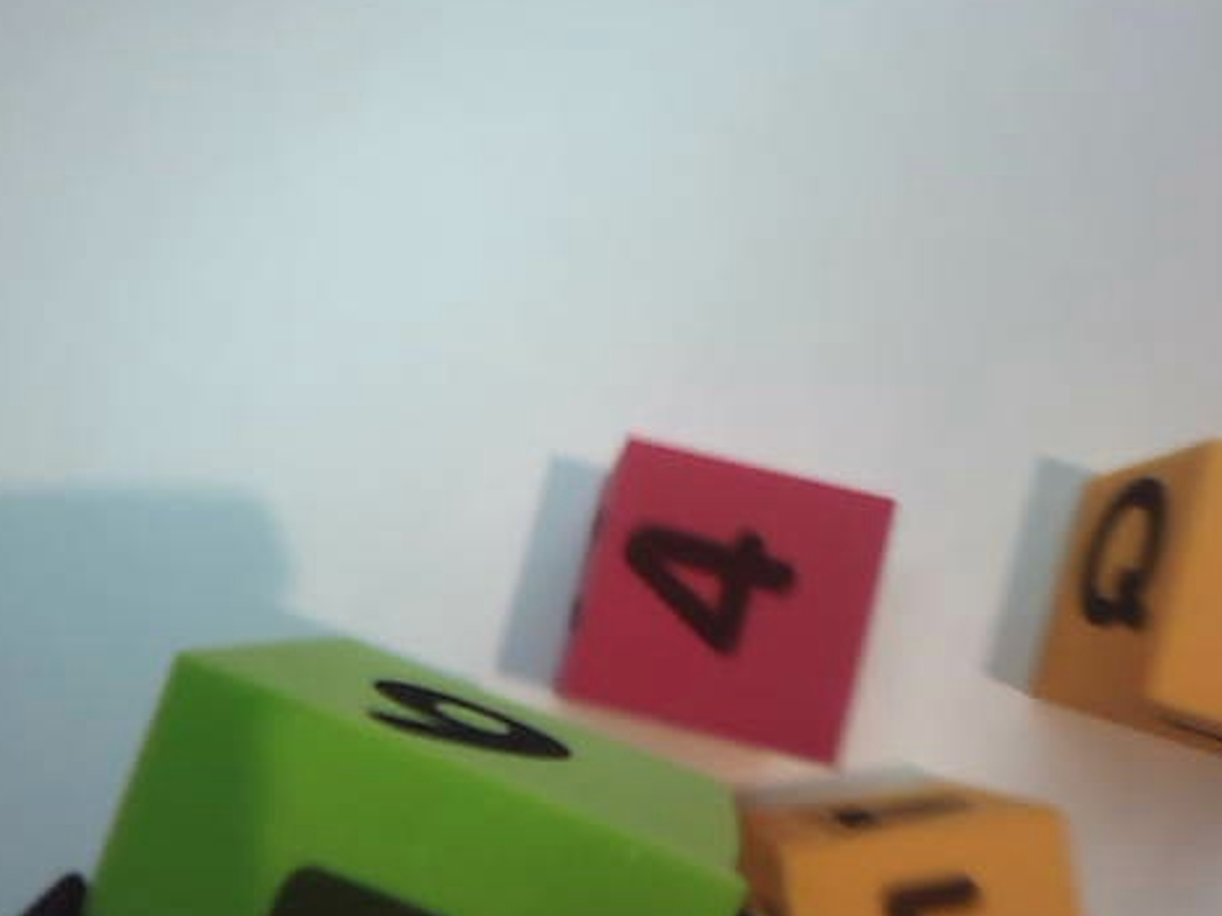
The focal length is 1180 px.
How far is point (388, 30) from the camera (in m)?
0.283
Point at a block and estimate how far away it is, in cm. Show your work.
Position in the image: (375, 867)
Edge pixels: (103, 858), (736, 858)
Apparent size = 736 - 103 = 633 px
True size ≈ 5.2 cm
Depth = focal length * true size / apparent size = 1180 * 5.2 / 633 = 9.7 cm
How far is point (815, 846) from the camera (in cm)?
20.6
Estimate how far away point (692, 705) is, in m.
0.208
